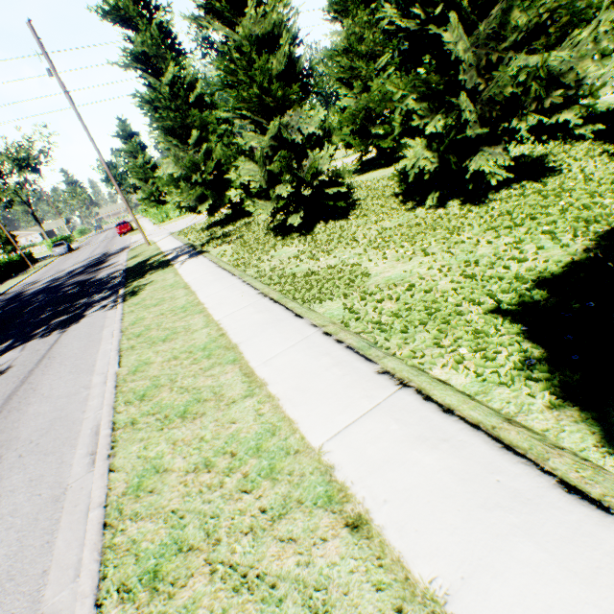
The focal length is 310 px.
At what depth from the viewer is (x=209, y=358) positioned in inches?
195

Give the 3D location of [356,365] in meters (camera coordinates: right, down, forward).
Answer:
(0.60, 0.71, 3.76)

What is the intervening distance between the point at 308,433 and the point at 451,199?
8840 mm

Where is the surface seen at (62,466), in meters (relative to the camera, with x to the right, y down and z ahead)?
(-3.09, 2.02, 3.89)

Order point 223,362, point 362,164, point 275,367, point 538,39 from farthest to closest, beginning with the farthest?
point 362,164 > point 538,39 > point 223,362 > point 275,367

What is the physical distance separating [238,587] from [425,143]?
342 inches

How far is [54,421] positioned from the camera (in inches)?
193

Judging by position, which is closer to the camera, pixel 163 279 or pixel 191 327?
pixel 191 327

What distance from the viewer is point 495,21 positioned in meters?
5.71

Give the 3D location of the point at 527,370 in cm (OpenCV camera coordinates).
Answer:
(220, 64, 306)

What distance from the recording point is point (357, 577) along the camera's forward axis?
1951 millimetres

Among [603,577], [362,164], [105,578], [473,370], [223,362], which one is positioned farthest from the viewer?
[362,164]

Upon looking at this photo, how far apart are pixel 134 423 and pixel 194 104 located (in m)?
17.4

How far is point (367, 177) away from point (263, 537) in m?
18.8

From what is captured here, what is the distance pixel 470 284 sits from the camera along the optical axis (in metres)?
4.72

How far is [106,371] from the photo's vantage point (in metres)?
5.94

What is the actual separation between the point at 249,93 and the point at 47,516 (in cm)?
1002

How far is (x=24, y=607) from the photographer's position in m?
2.51

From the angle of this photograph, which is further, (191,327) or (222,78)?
(222,78)

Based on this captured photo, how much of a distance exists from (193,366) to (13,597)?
9.29 feet

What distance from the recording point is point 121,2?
1454 centimetres

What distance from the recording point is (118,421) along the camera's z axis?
4.18 meters

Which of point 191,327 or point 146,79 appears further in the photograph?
point 146,79
